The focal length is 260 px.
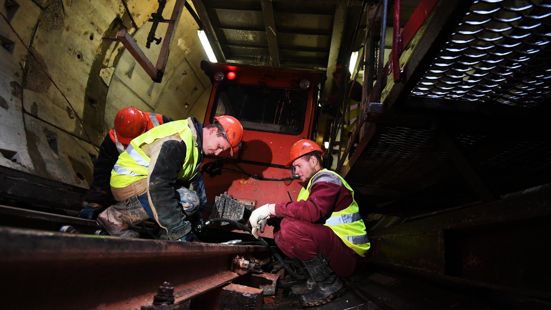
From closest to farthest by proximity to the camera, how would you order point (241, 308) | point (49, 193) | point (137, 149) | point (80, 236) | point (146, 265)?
1. point (80, 236)
2. point (146, 265)
3. point (241, 308)
4. point (137, 149)
5. point (49, 193)

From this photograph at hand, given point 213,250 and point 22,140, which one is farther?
point 22,140

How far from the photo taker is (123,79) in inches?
188

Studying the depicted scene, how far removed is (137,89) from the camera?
5094mm

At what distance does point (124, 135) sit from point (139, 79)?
107 inches

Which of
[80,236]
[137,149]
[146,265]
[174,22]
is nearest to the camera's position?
[80,236]

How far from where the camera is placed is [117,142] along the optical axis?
3.01m

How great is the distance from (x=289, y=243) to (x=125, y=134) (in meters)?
2.16

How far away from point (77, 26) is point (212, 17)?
6.47 feet

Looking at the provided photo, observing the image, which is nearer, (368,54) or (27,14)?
(368,54)

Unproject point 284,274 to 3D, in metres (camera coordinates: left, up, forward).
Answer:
(-0.10, -1.30, 2.81)

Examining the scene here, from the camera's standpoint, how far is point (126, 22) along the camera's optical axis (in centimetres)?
434

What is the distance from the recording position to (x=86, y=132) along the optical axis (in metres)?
4.06

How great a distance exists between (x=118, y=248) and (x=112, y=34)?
15.5ft

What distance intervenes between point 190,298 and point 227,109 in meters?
3.23

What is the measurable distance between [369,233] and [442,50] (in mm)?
2212

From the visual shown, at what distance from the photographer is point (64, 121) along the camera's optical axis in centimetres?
379

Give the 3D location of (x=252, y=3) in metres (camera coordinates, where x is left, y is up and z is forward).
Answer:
(0.36, 2.39, 4.09)

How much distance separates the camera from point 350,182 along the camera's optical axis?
3.14m

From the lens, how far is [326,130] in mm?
6953

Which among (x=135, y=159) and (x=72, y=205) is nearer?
(x=135, y=159)

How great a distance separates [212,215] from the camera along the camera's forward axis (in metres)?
2.96

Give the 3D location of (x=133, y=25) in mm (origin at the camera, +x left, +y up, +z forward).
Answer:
(2428, 2216, 4453)
